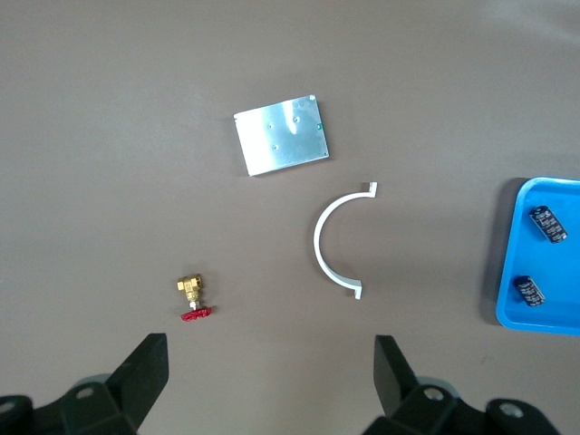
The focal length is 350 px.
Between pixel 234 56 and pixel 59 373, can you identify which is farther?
pixel 59 373

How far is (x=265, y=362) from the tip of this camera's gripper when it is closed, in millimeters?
515

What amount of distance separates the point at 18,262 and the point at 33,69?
1.081 ft

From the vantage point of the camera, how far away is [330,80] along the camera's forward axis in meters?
0.573

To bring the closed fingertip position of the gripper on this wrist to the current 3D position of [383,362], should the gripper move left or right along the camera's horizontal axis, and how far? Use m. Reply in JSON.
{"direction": "right", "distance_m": 0.046}

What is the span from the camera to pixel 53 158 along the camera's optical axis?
0.590 meters

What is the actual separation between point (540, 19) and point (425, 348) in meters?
0.582

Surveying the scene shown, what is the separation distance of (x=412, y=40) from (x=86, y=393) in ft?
2.065

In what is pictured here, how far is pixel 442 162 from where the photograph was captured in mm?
591

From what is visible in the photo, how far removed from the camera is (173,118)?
581 mm

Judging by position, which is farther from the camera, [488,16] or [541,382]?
[541,382]

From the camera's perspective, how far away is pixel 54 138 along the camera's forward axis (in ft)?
1.921

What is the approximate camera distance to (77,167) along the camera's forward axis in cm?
59.2

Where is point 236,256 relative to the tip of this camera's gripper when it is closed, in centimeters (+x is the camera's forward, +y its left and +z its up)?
(44.9, 8.9, 0.2)

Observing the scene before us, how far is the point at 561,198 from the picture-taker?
598mm

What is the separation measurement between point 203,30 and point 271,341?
54.0 centimetres

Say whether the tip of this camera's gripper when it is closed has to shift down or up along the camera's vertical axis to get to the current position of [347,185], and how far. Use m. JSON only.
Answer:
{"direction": "up", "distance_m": 0.123}

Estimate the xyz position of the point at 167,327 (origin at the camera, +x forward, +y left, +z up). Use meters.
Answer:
(0.631, 0.227, -0.192)

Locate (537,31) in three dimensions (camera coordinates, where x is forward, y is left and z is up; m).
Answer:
(0.562, -0.395, 0.307)

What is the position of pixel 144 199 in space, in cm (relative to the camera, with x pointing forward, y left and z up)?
(60.0, 25.4, 3.7)

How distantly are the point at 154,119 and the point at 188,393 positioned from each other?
49.6cm

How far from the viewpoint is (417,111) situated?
1.901 feet

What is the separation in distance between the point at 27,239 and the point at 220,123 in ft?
1.299

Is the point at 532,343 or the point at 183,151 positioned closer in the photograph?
the point at 183,151

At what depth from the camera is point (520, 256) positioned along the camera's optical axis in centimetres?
61.2
